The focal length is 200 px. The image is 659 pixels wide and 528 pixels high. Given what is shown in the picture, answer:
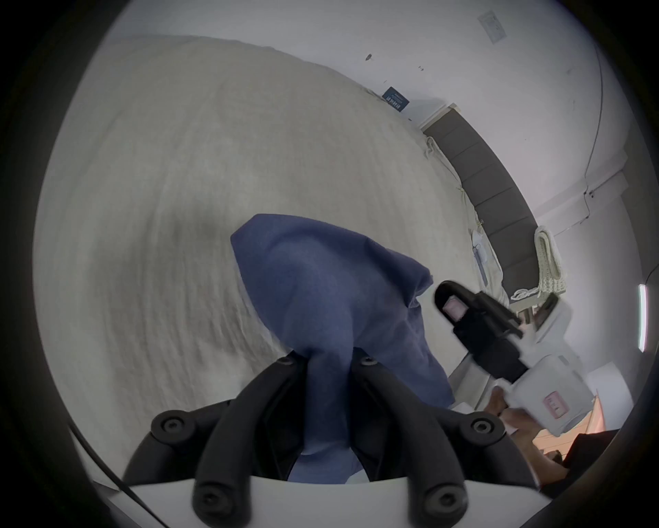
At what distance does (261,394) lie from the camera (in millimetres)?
60

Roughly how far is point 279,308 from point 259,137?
214 mm

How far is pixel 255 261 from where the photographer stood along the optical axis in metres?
0.14

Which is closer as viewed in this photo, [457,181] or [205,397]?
[205,397]

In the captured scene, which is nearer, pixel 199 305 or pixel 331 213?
pixel 199 305

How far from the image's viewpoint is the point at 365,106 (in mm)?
522

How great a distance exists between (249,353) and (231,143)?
21.9 cm

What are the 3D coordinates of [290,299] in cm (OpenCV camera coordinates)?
(-2.6, 2.3, 12.4)

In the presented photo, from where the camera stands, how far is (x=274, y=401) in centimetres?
6.0

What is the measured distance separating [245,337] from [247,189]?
0.14m

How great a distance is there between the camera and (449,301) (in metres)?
0.18

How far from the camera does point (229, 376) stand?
0.374 ft

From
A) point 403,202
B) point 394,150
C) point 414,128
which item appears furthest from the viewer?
point 414,128

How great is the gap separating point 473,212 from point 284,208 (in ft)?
2.94

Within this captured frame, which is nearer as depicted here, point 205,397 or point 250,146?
point 205,397

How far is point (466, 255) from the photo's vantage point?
0.52 m

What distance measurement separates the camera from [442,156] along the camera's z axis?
0.81 meters

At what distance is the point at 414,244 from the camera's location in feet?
1.08

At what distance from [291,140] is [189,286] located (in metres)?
0.23

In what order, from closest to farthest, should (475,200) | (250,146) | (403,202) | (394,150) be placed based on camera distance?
(250,146), (403,202), (394,150), (475,200)

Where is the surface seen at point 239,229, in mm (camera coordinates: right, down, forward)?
(-76, -29, 150)

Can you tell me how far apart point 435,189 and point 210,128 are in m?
0.61

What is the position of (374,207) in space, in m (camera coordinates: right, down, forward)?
(0.069, -0.089, 0.291)
